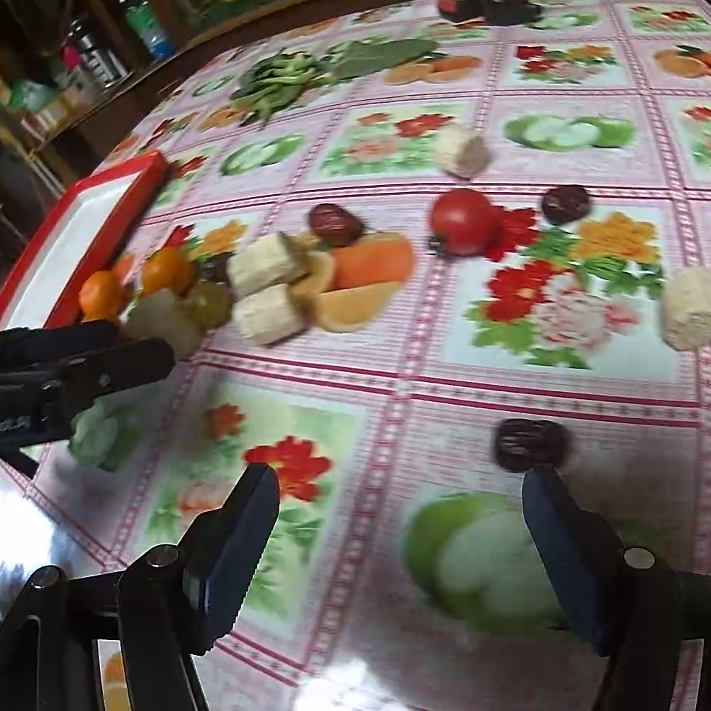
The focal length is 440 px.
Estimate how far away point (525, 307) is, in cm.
18.0
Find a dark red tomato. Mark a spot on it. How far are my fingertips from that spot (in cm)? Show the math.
Where the fingertips would meet: at (399, 475), depth ≈ 12.9 cm
Dark red tomato: at (463, 217), depth ≈ 18.5 cm
Forward = object depth - fingertip depth = 18.5 - 12.9 = 5.6 cm
Right of the fingertips ≈ 2.9 cm
Down from the fingertips ≈ -9.8 cm
Distance = √(forward² + right² + down²) = √(5.6² + 2.9² + (-9.8)²) = 11.7 cm
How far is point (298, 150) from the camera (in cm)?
30.5
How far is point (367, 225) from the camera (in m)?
0.236
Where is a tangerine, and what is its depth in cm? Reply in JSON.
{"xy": [169, 268], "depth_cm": 23.9}
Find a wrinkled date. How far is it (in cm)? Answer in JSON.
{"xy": [523, 441], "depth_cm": 15.1}
